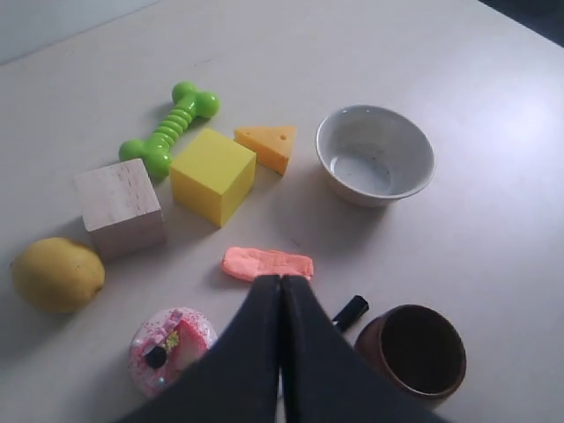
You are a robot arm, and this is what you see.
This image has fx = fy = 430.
Find the real distance, not the image one, between the spot at (236, 131) and the spot at (531, 322).
Answer: 34.8 centimetres.
Tell which is farther away: the spot at (236, 131) or the spot at (434, 129).
Answer: The spot at (434, 129).
Camera distance of the spot at (531, 322)?
Answer: 41.7 centimetres.
distance from camera to the spot at (335, 87)?
Answer: 57.7 centimetres.
What's the range from the camera to the spot at (221, 49)?
Answer: 59.5 centimetres.
Quick one: depth of the spot at (62, 52)?
Answer: 55.7 centimetres.
From this vantage point, how far off is the spot at (268, 55)?
Answer: 60.0 centimetres.
